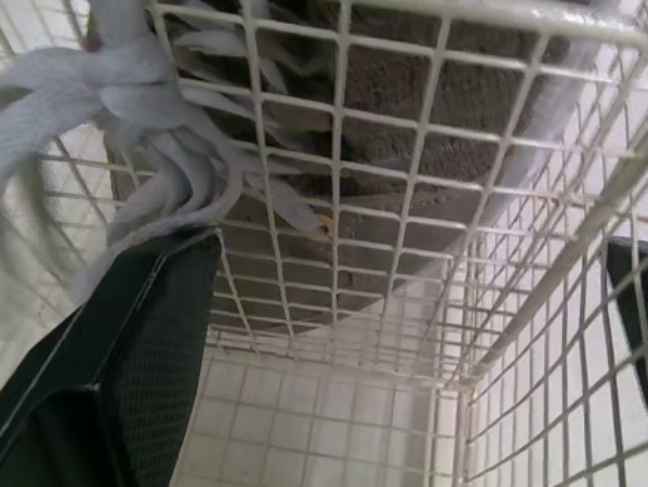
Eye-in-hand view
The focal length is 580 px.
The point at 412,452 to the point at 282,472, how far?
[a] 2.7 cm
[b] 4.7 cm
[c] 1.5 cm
b
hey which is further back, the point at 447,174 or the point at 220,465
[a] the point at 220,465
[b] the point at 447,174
a
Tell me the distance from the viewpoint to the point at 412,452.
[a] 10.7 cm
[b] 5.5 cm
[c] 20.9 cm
c
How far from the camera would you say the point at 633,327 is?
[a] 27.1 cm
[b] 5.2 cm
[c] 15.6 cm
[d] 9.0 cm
d
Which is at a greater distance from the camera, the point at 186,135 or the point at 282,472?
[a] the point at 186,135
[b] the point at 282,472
b
